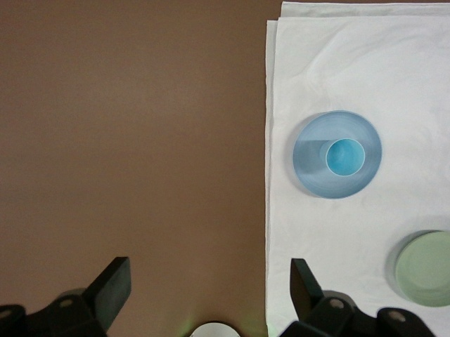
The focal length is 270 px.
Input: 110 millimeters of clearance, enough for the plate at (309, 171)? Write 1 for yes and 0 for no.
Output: 0
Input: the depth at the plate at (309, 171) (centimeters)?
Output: 62.2 centimeters.
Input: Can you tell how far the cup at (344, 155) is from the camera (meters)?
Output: 0.593 meters.
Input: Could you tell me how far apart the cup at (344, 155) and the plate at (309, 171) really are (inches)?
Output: 3.2 inches.
